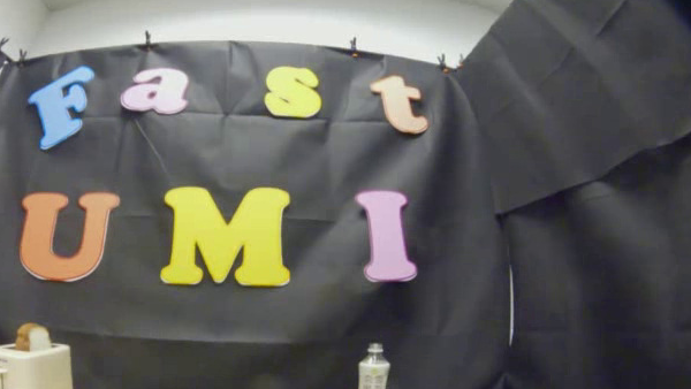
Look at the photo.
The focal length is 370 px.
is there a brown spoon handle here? No
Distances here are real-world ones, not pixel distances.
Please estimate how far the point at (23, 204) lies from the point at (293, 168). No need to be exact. 835 millimetres
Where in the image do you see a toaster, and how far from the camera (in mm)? (28, 376), 382 millimetres
